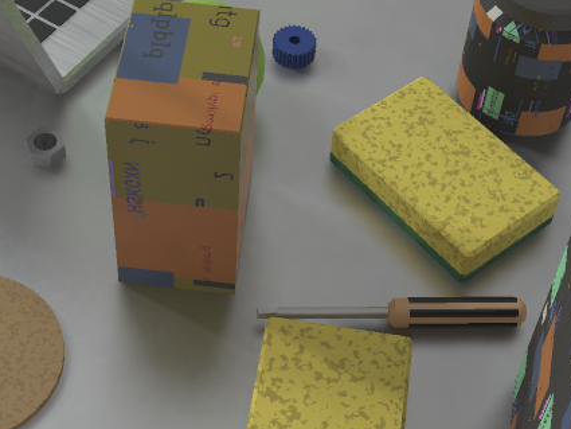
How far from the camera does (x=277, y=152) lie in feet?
2.356

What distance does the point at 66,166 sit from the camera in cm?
70.4

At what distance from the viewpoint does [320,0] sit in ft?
2.615

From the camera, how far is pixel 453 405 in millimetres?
623

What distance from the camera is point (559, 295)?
0.538 m

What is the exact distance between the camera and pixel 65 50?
742mm

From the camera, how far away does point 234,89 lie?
0.574 m

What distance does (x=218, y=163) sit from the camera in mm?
576

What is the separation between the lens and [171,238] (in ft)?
2.046
